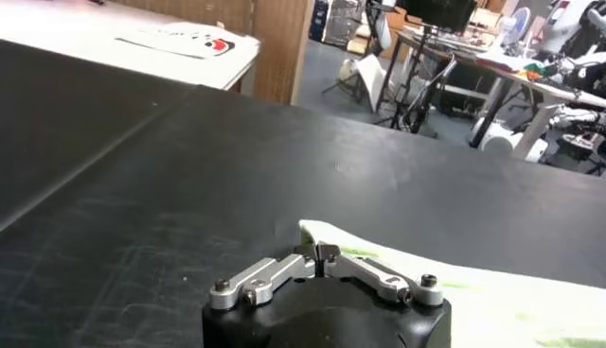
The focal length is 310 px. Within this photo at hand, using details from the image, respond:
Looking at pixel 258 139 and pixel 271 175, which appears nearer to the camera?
pixel 271 175

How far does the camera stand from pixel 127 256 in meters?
0.217

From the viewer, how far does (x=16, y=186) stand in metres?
0.250

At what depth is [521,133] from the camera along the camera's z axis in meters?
2.566

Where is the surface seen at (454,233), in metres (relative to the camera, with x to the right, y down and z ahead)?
(0.159, 0.061, 0.326)

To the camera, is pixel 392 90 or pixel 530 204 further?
pixel 392 90

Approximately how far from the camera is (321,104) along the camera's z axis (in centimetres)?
303.5

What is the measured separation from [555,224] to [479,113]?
3661 millimetres

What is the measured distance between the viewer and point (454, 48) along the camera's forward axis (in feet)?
7.703

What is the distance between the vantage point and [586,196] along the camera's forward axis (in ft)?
1.553

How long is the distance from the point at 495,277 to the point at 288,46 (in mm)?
851

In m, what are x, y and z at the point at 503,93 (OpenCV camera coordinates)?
(1.368, -0.560, 2.110)

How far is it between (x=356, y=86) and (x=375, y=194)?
3206 mm

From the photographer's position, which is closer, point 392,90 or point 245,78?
point 245,78

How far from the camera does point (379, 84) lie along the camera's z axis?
321.4 cm

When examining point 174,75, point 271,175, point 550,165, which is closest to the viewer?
point 271,175

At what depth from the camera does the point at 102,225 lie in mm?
235

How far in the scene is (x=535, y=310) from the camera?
0.761 ft

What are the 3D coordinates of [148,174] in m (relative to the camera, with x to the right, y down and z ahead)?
(-0.149, -0.001, 0.298)

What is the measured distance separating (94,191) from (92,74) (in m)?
0.302

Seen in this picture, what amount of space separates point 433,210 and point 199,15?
1.182 meters

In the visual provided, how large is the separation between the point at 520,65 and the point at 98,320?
1986 millimetres

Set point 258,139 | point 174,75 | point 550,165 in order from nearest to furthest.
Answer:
point 258,139 < point 174,75 < point 550,165
